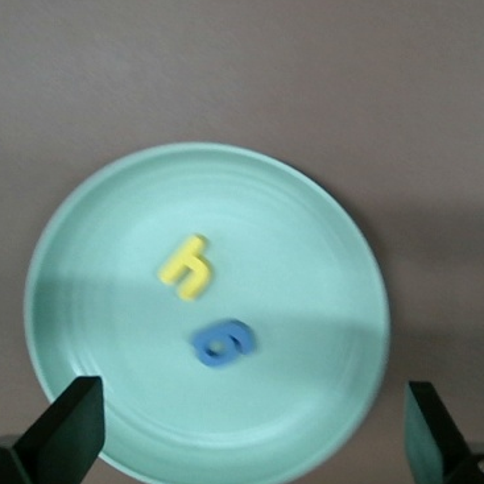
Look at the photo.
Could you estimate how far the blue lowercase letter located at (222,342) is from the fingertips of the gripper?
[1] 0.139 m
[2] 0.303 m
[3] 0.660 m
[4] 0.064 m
1
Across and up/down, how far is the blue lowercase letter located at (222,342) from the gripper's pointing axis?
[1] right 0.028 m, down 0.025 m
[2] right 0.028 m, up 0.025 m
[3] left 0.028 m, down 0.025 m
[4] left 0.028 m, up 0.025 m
3
